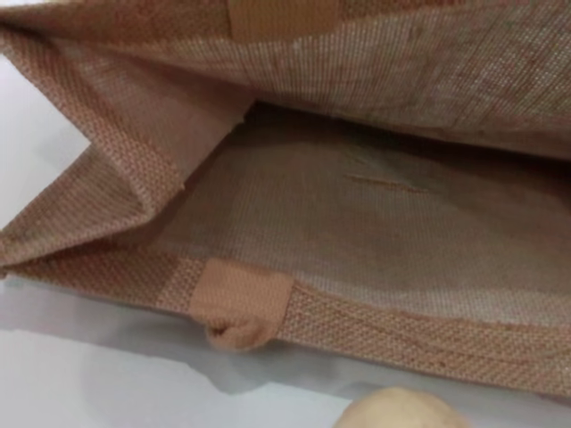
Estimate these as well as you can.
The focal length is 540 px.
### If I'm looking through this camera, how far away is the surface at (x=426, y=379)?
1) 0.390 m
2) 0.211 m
2) 0.211 m

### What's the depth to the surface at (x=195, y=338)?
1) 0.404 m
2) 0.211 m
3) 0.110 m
2) 0.211 m

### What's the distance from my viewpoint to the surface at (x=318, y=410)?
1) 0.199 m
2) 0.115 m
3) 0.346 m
1) 0.199 m

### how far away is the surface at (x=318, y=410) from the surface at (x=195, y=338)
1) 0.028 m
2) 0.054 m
2) 0.054 m

